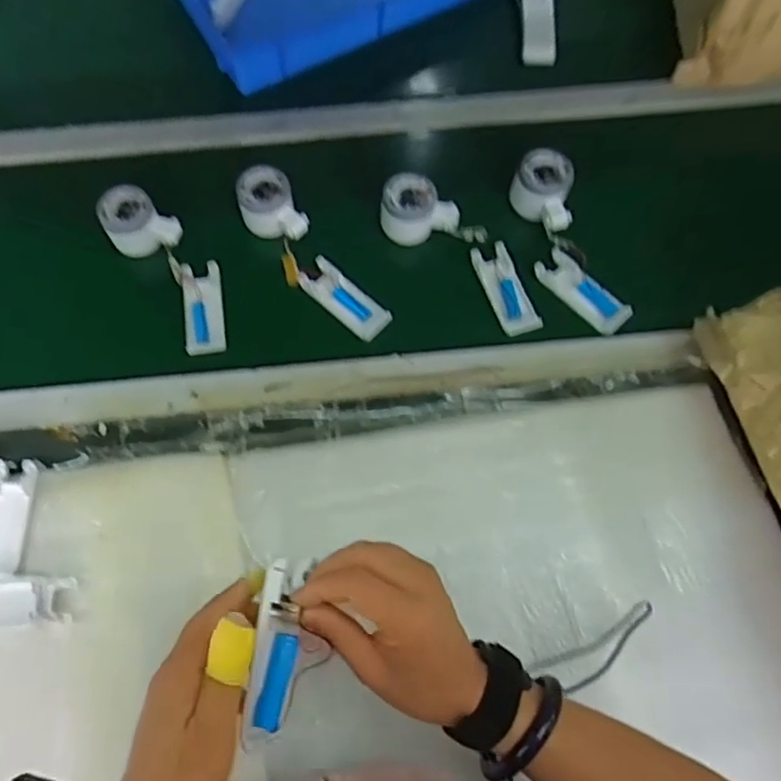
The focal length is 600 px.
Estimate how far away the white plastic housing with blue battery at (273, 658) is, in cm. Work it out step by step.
Edges: (287, 559), (265, 737)
Physical size ≈ 10.4 cm
Size in pixels = √((287 − 265)² + (737 − 559)²) = 179 px
Distance = focal length × physical size ÷ size in pixels = 600 × 10.4 ÷ 179 = 34.9 cm
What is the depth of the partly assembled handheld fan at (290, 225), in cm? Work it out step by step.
Edges: (243, 172), (371, 340)
Physical size ≈ 23.1 cm
Size in pixels = √((371 − 243)² + (340 − 172)²) = 211 px
Distance = focal length × physical size ÷ size in pixels = 600 × 23.1 ÷ 211 = 65.7 cm
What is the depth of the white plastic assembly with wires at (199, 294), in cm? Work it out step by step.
Edges: (114, 186), (226, 349)
Physical size ≈ 21.9 cm
Size in pixels = √((226 − 114)² + (349 − 186)²) = 198 px
Distance = focal length × physical size ÷ size in pixels = 600 × 21.9 ÷ 198 = 66.4 cm
